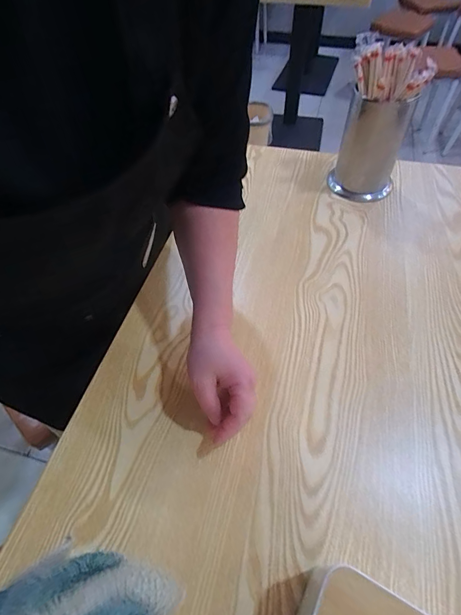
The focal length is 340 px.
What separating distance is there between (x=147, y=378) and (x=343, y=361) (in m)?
0.25

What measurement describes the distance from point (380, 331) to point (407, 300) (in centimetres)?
7.8

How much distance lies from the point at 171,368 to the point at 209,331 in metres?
0.11

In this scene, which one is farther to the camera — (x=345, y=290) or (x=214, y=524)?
(x=345, y=290)

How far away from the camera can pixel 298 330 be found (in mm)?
471

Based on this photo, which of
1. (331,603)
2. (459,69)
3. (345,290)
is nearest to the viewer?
(331,603)

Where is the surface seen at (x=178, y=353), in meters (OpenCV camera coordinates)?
(-0.070, 0.062, 0.455)

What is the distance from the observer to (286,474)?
36.7 centimetres

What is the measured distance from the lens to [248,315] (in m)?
0.49

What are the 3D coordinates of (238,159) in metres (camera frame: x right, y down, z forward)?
(0.009, -0.163, 0.376)

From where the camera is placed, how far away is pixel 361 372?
1.416ft

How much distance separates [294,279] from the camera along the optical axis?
1.710 ft

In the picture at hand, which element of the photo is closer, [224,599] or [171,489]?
[224,599]

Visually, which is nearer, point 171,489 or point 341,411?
point 171,489

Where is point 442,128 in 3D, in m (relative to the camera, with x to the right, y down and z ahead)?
(1.259, -1.059, 2.028)

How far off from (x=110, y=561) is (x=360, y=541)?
0.760ft

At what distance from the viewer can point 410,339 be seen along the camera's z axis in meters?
0.46

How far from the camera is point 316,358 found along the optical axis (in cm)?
44.7

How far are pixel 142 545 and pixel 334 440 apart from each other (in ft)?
0.74

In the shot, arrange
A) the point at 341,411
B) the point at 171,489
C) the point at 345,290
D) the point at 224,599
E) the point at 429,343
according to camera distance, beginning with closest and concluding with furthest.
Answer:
the point at 224,599 < the point at 171,489 < the point at 341,411 < the point at 429,343 < the point at 345,290

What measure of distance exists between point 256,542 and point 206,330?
0.696 ft

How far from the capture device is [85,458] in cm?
38.0

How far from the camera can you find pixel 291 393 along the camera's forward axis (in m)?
0.42
